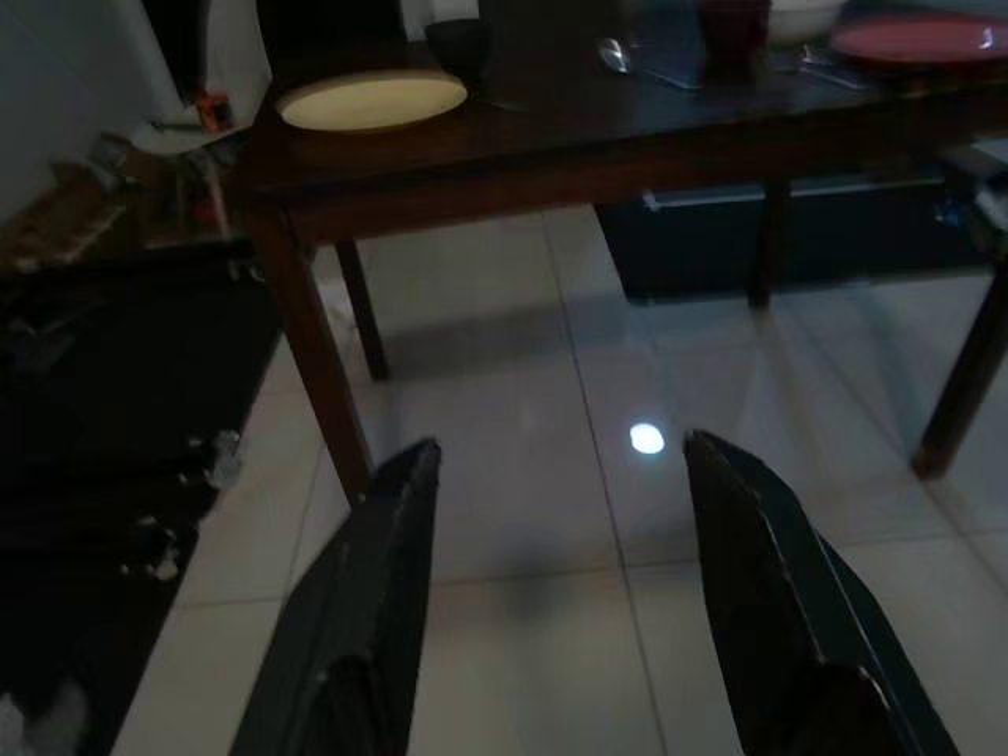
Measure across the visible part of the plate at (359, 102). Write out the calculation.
Physical size ≈ 21.2 cm
Edge pixels: (281, 114), (465, 88)
Apparent size = √((465 - 281)² + (114 - 88)²) = 186 px
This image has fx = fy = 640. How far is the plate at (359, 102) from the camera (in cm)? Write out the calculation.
Distance from the camera = focal length × physical size / apparent size = 640 × 21.2 / 186 = 72.9 cm
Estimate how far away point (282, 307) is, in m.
0.642
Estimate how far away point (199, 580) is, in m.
1.005
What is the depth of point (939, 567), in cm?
93.8
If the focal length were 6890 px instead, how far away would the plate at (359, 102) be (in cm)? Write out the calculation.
Distance from the camera = focal length × physical size / apparent size = 6890 × 21.2 / 186 = 785.3 cm
